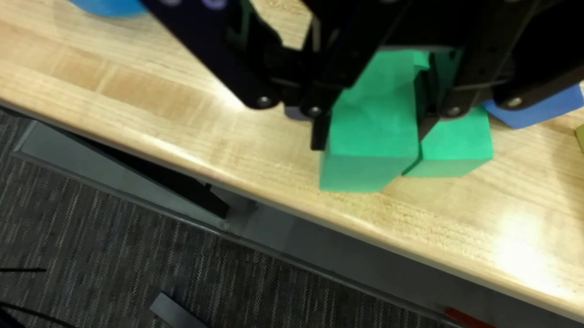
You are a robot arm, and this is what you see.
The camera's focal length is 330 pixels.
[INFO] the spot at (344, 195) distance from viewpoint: 22.1 cm
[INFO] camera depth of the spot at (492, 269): 21.0 cm
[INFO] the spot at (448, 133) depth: 18.9 cm
